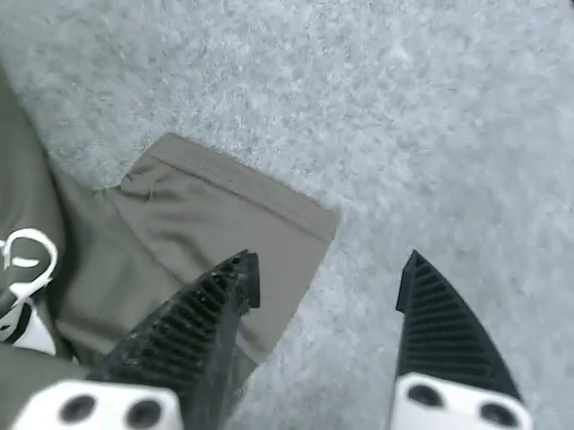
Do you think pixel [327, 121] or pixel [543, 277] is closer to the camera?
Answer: pixel [327, 121]
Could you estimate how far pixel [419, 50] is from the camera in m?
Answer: 0.254 meters
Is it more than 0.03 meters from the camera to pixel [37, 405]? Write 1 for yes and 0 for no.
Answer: 1
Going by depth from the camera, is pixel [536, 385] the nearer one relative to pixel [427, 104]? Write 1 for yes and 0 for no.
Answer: 0
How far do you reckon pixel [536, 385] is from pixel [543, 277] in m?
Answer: 0.082 meters
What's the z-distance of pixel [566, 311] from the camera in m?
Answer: 0.296 meters
